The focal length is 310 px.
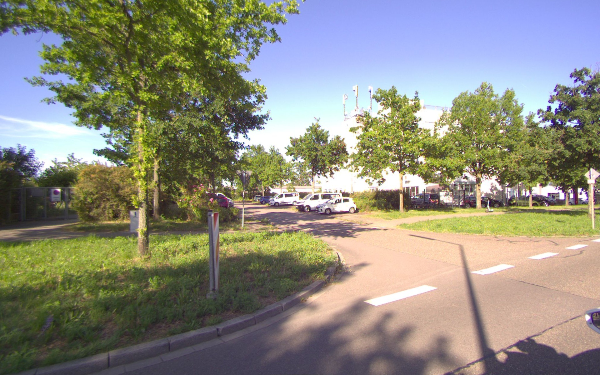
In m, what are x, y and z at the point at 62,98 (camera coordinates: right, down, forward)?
(-9.17, -3.36, 11.79)

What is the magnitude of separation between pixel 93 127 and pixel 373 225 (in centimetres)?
1564

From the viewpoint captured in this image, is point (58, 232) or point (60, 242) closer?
point (60, 242)

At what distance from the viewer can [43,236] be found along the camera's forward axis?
30.4 feet

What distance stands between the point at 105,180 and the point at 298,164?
23.7 metres

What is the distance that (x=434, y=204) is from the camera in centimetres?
3321

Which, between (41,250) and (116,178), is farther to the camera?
(116,178)

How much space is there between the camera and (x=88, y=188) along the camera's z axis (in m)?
13.7

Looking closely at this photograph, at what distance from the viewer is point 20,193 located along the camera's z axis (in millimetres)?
15296

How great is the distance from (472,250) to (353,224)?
9015 mm

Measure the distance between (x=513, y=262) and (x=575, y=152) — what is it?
18.9 m

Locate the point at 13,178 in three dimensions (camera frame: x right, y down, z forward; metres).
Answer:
(-13.09, -0.51, 13.94)

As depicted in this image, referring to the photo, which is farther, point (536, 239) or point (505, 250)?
point (536, 239)

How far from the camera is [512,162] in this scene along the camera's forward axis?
27255 millimetres

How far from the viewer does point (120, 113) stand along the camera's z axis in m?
13.2

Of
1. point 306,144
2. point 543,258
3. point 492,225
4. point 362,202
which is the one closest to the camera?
point 543,258

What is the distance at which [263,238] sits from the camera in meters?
9.85

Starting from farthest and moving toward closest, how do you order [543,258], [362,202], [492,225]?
[362,202] > [492,225] > [543,258]

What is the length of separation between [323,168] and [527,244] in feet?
81.2

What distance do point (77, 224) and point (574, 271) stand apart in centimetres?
1558

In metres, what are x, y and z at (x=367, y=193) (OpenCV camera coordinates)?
(7.35, 0.43, 34.83)

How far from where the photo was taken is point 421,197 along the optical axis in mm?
31514

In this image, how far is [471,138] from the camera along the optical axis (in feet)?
101
